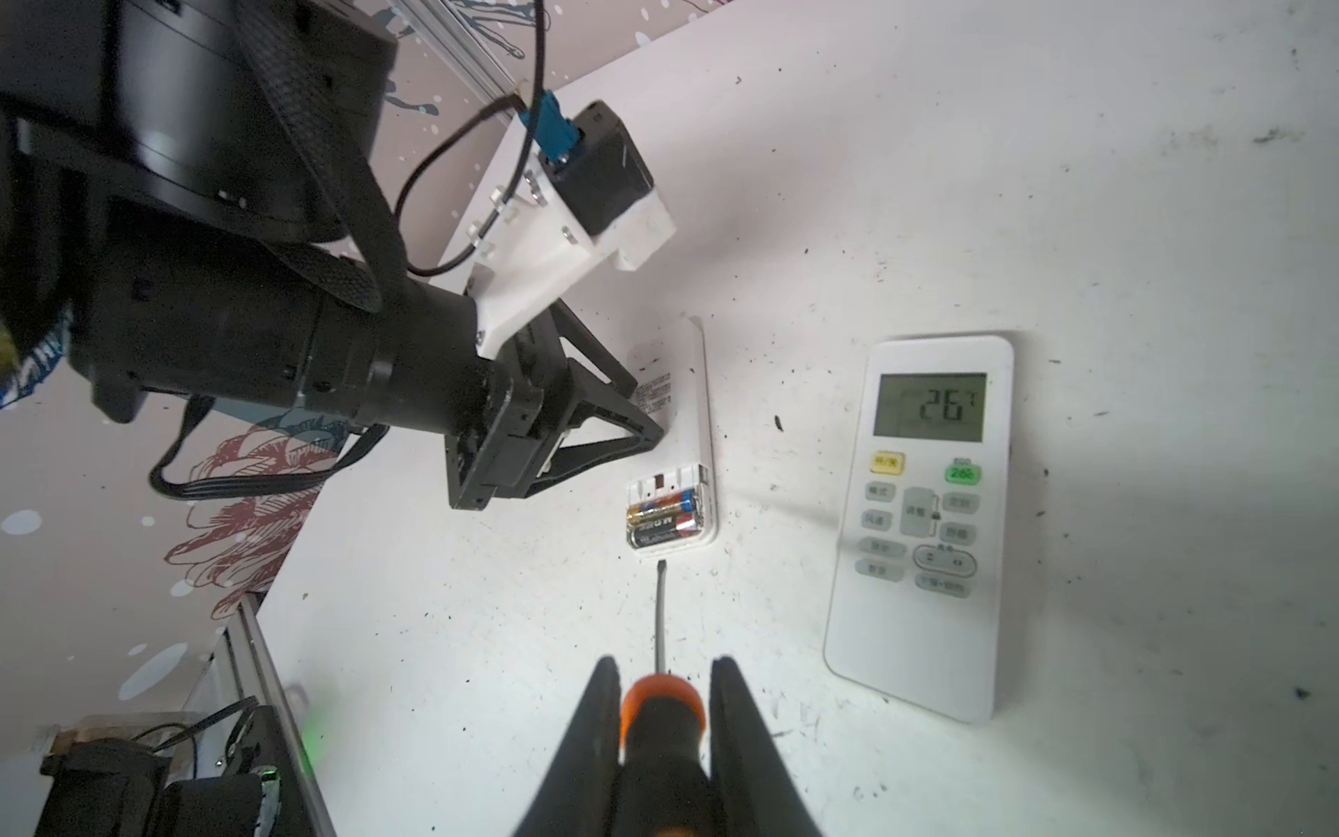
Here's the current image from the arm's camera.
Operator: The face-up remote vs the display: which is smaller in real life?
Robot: display
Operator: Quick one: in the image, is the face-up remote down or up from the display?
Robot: down
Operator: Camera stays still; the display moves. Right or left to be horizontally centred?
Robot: left
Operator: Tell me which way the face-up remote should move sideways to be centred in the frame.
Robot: left
